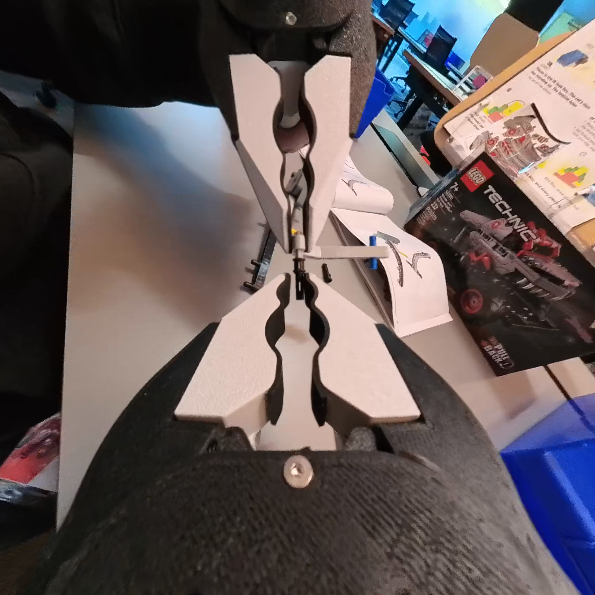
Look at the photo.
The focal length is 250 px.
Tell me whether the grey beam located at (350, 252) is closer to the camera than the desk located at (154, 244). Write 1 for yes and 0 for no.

1

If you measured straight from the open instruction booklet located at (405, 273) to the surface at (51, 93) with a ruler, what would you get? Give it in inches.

66 inches

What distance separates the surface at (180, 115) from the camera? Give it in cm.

31 centimeters

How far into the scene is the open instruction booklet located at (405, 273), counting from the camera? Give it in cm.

30 centimeters

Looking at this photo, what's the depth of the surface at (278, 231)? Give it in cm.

14 centimeters

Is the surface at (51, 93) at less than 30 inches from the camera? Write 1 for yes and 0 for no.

0

